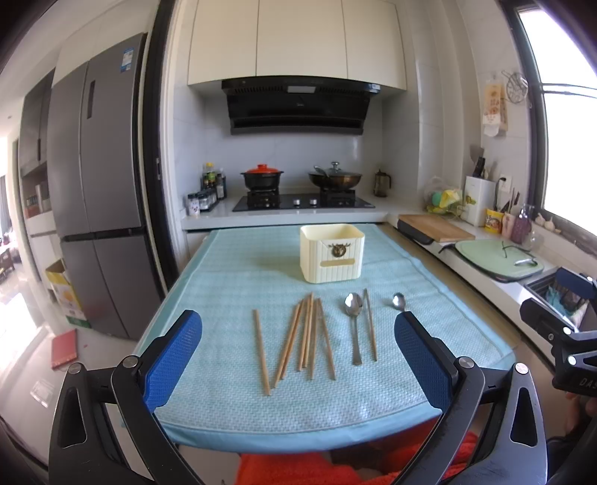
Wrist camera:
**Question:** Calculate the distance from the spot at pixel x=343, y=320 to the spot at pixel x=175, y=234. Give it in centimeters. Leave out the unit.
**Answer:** 85.0

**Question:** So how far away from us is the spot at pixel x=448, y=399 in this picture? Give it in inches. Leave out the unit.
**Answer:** 2.1

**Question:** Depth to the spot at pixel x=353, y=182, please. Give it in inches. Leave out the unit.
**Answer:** 48.3

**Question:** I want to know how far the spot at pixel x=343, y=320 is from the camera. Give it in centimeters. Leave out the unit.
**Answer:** 46.6

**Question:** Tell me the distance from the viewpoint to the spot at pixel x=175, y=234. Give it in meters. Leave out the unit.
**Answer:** 0.958

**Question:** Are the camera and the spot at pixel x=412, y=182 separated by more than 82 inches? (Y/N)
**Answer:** N

